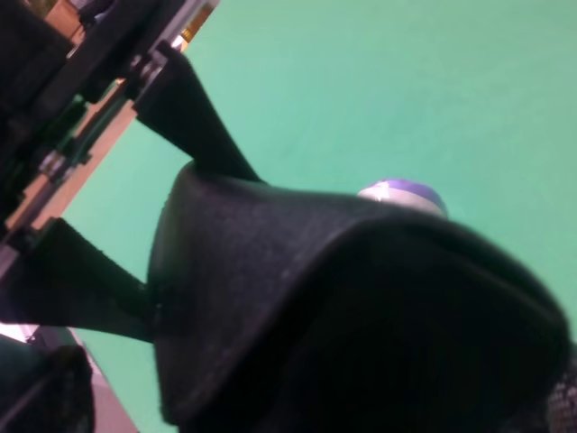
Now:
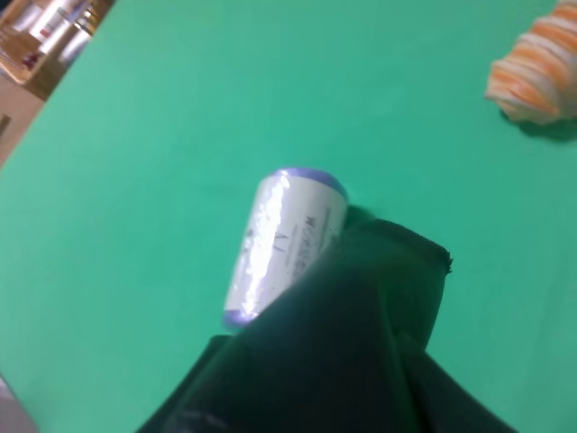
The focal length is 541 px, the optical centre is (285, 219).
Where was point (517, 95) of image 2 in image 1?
out of view
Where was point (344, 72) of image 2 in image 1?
[449, 85]
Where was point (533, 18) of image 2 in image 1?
out of view
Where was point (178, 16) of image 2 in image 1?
[278, 24]
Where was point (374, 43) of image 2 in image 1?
[482, 57]
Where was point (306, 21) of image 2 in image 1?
[410, 32]
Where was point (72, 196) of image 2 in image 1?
[168, 192]
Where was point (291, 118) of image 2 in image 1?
[389, 129]
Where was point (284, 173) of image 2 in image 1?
[383, 185]
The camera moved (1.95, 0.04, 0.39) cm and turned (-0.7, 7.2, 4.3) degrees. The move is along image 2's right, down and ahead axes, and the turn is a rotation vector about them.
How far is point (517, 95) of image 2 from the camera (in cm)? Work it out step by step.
In image 1: out of view, so can't triangulate
Depth by eye ≈ 33.4 cm
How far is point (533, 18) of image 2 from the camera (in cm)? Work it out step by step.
In image 1: out of view, so can't triangulate
Depth by eye ≈ 39.7 cm
